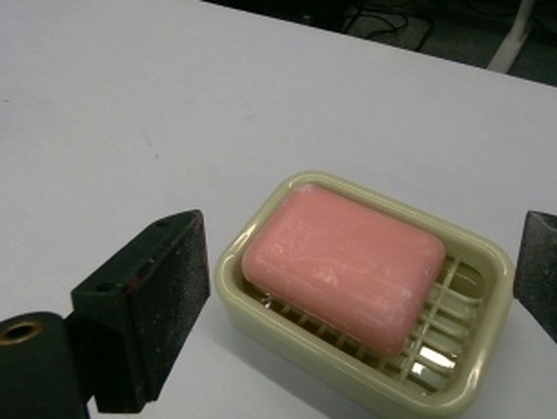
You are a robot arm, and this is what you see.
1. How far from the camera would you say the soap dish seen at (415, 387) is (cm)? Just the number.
15.3
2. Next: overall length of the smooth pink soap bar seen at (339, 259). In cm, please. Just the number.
7.5
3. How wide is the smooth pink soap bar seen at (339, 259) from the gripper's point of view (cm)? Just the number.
5.2
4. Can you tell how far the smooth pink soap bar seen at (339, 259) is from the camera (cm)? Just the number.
16.4
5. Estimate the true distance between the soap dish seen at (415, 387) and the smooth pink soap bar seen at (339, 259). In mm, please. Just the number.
58
